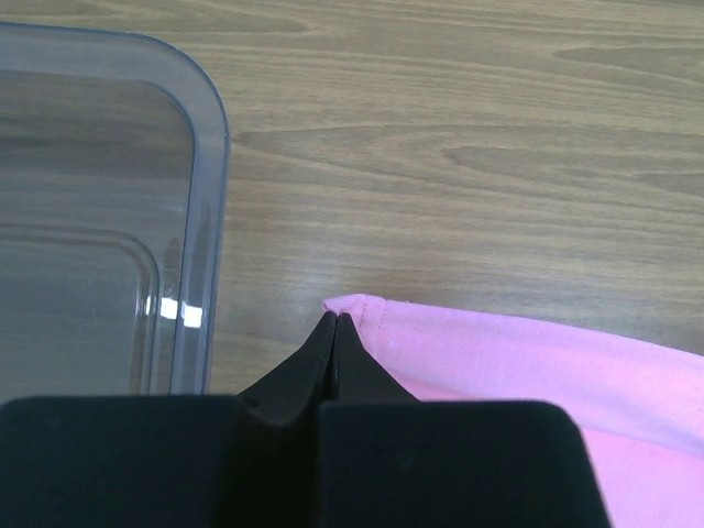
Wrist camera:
For the tub at 209,164 and the spot at 688,165, whose distance to the camera is larger? spot at 688,165
Less than 50 centimeters from the camera: is that where the spot at 275,237 is? Yes or no? Yes
In terms of distance to the camera, which is greater: the spot at 487,117 or the spot at 370,387? spot at 487,117
Give me the depth of the spot at 646,128. I need it in centimetres. Digits only. 25.0
What's the z-distance of the spot at 528,197 from the camera? I need it in centimetres. Digits only. 24.5
Where along the depth axis is the spot at 636,428, counting from the camera? I need it in centimetres. Digits only. 23.1
